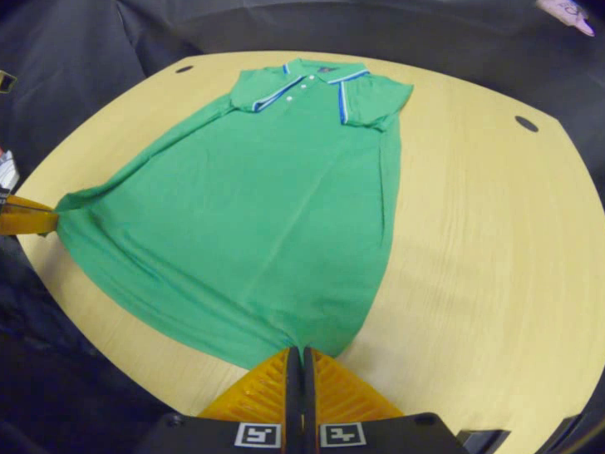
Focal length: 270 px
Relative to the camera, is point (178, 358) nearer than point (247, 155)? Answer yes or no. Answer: Yes.
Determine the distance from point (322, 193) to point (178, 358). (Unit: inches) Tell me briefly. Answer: Taking depth into account, point (322, 193) and point (178, 358) are 8.6 inches apart.
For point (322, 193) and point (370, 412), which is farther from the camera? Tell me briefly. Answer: Between point (322, 193) and point (370, 412), the greater distance from the camera belongs to point (322, 193).
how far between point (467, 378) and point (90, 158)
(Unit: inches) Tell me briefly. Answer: Measured point to point, point (467, 378) and point (90, 158) are 25.6 inches apart.
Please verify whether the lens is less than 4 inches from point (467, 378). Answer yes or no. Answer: No.
